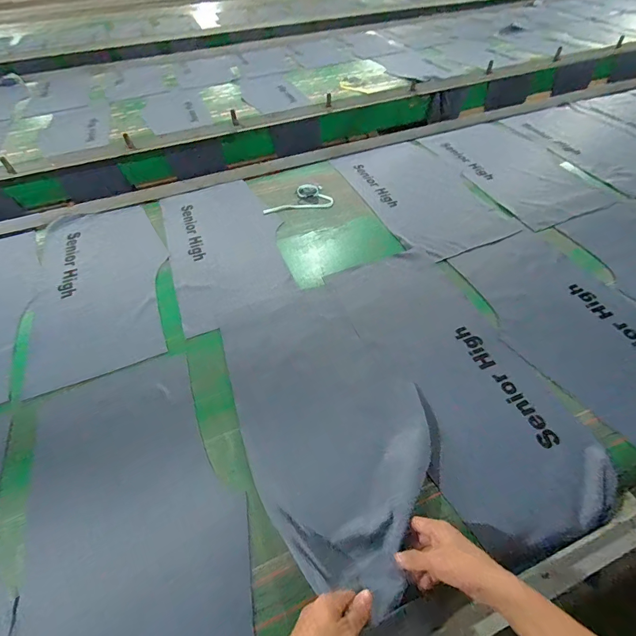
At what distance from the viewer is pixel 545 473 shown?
1.931ft

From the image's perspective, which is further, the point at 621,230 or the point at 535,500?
the point at 621,230

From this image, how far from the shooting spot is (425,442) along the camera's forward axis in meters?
0.614

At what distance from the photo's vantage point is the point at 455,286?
0.854 metres

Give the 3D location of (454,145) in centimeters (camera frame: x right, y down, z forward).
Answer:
(53.6, -67.8, 138.5)

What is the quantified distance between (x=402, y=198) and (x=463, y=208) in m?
0.192

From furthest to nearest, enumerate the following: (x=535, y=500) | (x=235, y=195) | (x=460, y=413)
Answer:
1. (x=235, y=195)
2. (x=460, y=413)
3. (x=535, y=500)

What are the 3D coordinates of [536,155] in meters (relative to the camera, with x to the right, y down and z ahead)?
(0.829, -0.615, 1.335)

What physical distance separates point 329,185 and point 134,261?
0.660 metres

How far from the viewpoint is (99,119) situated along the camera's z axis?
176.0 cm

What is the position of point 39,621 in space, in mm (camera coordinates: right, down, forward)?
(-404, 440, 512)

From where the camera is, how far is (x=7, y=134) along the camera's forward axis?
163.8 centimetres

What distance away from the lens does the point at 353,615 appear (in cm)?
39.7

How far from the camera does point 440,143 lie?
137.2 cm

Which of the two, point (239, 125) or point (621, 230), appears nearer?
point (621, 230)

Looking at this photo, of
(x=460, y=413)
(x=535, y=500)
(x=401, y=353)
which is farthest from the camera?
(x=401, y=353)

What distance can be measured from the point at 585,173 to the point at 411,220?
25.85 inches

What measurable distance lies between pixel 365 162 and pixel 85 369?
110.6 centimetres

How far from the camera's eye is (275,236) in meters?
1.008

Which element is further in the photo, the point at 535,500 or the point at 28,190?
the point at 28,190

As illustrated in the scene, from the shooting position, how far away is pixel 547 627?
1.270ft

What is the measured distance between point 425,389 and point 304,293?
0.368 metres

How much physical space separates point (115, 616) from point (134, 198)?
112.3 centimetres
